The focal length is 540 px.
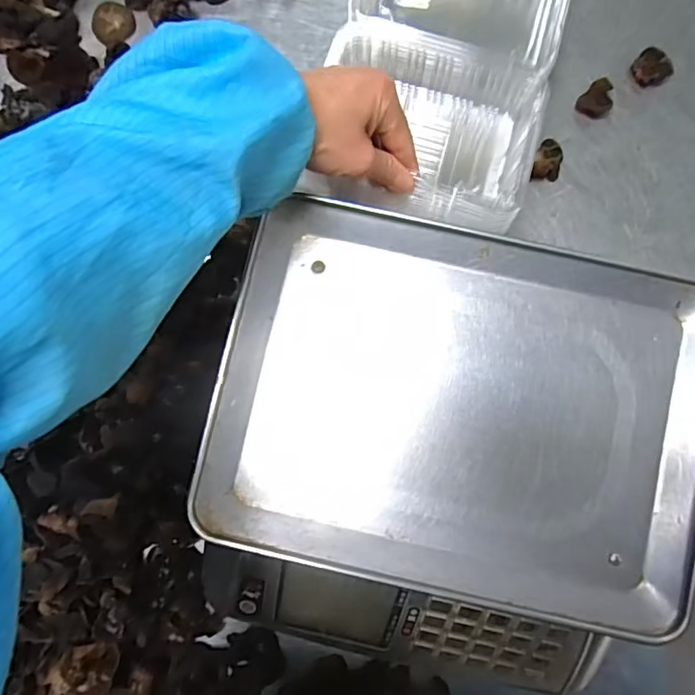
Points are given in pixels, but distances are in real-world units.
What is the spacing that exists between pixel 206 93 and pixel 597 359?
29.3 cm

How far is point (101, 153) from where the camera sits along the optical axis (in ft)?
0.81

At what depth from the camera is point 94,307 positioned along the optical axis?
23.9cm

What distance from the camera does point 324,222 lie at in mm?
379

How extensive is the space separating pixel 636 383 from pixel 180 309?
13.91 inches

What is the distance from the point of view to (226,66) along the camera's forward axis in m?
0.28

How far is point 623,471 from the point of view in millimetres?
354

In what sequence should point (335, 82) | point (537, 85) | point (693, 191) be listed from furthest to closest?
point (693, 191), point (537, 85), point (335, 82)

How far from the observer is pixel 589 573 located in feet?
1.14

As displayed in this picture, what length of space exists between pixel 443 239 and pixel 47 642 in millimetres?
416

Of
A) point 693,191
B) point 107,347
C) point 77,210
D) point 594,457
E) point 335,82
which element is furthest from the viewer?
point 693,191

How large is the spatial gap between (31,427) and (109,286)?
0.07 meters

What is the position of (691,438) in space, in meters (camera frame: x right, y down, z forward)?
(0.229, 0.061, 0.345)

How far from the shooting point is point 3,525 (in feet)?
0.63

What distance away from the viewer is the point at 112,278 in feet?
0.79

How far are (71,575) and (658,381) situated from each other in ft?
1.47

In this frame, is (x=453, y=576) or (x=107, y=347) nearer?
(x=107, y=347)

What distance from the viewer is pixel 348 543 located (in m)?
0.36

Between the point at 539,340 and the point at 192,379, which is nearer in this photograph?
the point at 539,340

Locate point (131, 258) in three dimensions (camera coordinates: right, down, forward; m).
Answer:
(-0.095, -0.040, 0.247)

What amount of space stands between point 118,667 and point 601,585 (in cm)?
36.1

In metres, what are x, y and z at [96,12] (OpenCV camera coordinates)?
(-0.221, -0.296, 0.489)

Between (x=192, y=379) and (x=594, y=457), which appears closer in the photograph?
(x=594, y=457)
